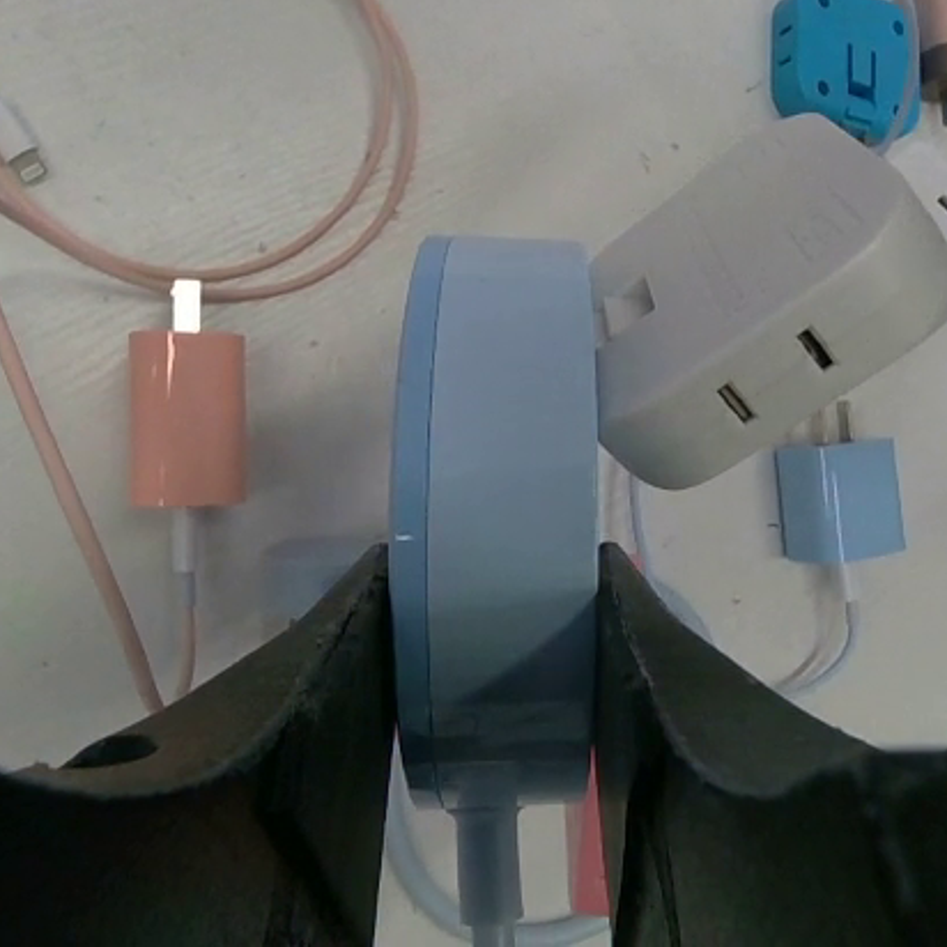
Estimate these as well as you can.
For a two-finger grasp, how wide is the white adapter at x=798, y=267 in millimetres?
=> around 50 millimetres
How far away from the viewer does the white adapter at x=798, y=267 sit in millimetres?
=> around 117 millimetres
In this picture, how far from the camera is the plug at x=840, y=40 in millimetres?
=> around 347 millimetres
